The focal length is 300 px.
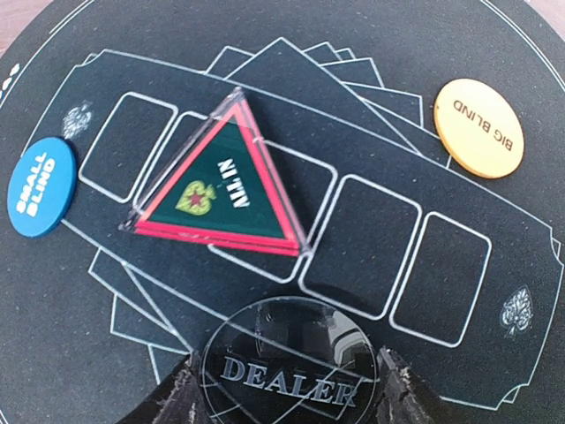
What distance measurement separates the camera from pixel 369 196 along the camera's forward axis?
0.353 ft

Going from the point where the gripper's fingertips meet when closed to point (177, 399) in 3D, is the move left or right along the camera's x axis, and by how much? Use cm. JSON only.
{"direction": "left", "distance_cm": 2.8}

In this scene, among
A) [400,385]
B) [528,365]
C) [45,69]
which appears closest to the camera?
[400,385]

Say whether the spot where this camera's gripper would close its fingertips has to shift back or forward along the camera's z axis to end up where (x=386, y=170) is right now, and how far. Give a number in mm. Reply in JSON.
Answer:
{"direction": "forward", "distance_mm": 18}

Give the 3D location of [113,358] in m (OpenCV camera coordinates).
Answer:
(-0.069, 0.059, 0.095)

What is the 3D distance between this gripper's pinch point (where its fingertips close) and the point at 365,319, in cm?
3.1

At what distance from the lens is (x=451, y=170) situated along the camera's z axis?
0.109 m

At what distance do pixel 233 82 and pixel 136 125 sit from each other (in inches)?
1.83

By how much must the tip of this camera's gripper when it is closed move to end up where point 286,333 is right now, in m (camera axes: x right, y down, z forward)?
(-0.002, -0.016, -0.003)

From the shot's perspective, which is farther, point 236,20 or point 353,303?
point 236,20

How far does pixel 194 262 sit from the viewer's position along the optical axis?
103mm

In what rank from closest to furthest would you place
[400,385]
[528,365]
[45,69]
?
[400,385] < [528,365] < [45,69]

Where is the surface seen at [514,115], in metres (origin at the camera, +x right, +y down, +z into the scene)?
(0.110, -0.046, 0.111)

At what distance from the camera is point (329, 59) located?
121 millimetres

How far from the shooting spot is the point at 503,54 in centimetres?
12.4

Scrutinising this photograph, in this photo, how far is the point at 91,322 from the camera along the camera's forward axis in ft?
0.322

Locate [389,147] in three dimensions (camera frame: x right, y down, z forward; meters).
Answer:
(0.040, -0.024, 0.112)

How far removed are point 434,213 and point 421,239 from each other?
0.012 m

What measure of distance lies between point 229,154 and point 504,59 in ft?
0.520

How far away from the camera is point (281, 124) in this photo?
0.114m

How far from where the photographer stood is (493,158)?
4.18 inches

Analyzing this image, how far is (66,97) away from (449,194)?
19.0 centimetres

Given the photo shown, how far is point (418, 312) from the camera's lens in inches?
3.87

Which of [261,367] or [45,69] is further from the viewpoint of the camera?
[45,69]

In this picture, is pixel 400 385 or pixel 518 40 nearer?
pixel 400 385

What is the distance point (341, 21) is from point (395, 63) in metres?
0.035

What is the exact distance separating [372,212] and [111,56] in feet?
0.492
